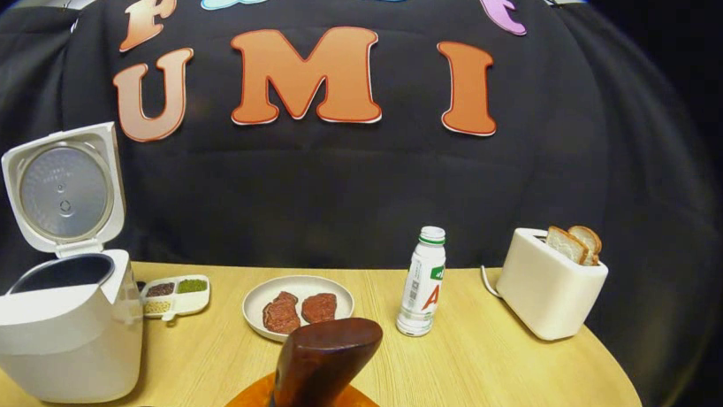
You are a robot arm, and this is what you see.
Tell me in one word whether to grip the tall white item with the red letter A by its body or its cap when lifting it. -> Body
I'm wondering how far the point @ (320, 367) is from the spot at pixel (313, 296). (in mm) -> around 474 mm
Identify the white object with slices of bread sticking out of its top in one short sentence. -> It is a toaster.
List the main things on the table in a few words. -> Rice cooker, seasoning tray, plate of meat, bottle, toaster
